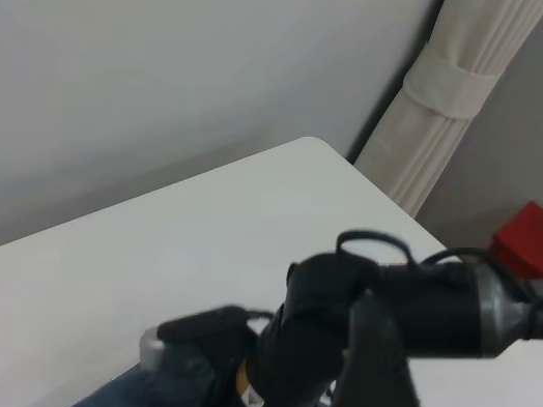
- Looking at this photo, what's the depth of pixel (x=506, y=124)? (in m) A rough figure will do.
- Pixel (x=506, y=124) sits about 1.55 metres away.
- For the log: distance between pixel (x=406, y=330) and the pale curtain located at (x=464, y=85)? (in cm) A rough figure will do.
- Looks like 101 centimetres.
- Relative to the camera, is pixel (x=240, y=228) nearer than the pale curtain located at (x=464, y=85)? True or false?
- true
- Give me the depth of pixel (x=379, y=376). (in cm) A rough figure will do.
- Maybe 10 centimetres.
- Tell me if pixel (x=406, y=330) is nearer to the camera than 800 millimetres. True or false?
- true
